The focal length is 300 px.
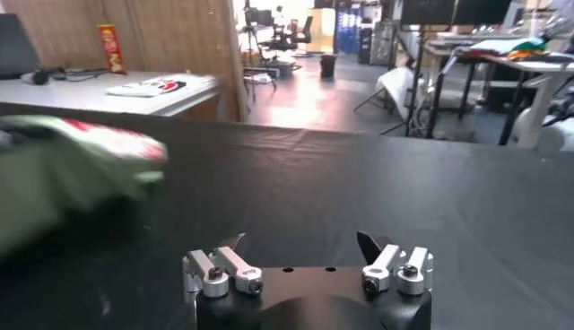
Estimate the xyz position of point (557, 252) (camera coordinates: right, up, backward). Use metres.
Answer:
(0.284, -0.087, -0.309)

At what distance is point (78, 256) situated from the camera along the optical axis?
32.7 cm

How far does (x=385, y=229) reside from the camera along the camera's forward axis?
13.78 inches

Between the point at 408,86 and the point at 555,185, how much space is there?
2.991 meters

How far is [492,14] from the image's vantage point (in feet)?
10.288

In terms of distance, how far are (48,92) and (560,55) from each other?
2.172 m

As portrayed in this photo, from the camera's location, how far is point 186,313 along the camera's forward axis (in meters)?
0.261

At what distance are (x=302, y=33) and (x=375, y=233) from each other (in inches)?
245.08

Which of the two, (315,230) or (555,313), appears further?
(315,230)

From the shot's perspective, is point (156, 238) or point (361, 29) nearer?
point (156, 238)

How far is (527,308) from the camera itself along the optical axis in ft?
0.831

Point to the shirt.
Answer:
(72,165)

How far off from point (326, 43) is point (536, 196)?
6429 millimetres

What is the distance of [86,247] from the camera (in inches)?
13.29

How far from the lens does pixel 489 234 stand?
1.105ft

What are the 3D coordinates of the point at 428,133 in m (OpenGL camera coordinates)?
(1.012, 0.265, -2.139)

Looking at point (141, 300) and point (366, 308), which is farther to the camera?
point (141, 300)

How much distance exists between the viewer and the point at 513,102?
1.944 meters
